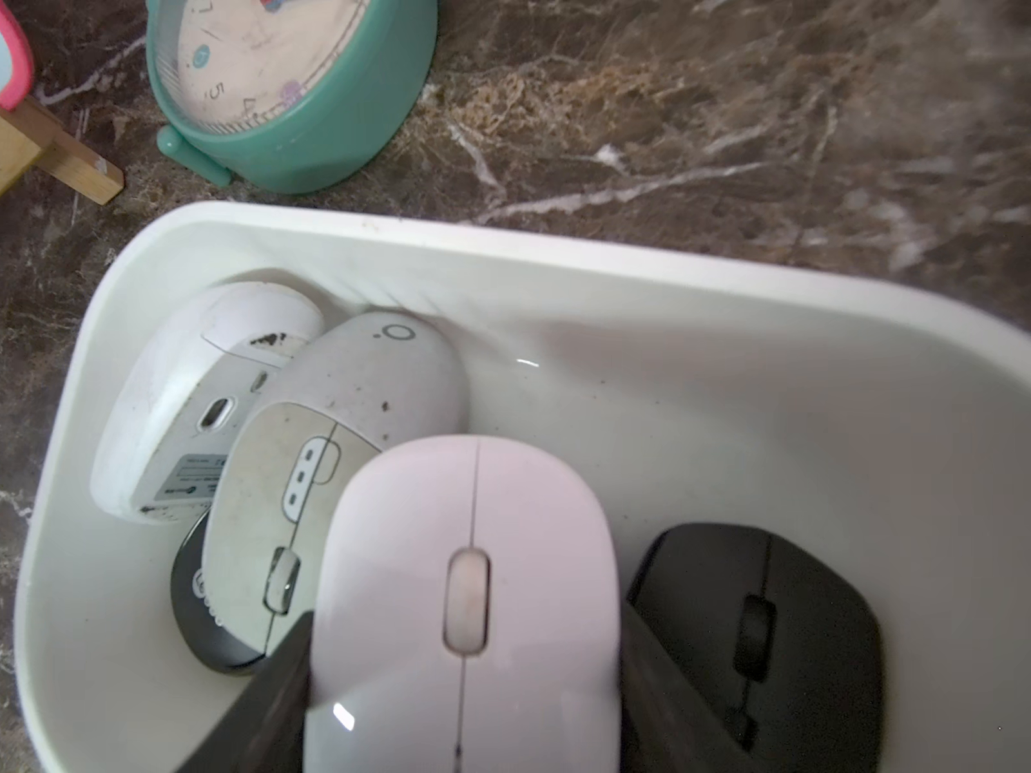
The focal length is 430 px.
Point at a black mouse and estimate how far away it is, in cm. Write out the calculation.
Location: (222, 653)
Endpoints: (182, 542), (233, 674)
Size in the image = √((233 − 182)² + (674 − 542)²) = 142 px
Actual size ≈ 4.9 cm
Distance = focal length × actual size ÷ size in the image = 430 × 4.9 ÷ 142 = 14.8 cm
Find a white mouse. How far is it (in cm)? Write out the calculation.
Location: (467, 632)
Endpoints: (315, 604), (618, 604)
Size in the image = 618 − 315 = 303 px
Actual size ≈ 5.5 cm
Distance = focal length × actual size ÷ size in the image = 430 × 5.5 ÷ 303 = 7.8 cm
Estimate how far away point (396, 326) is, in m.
0.142
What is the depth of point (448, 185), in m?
0.176
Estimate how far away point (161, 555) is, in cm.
16.5
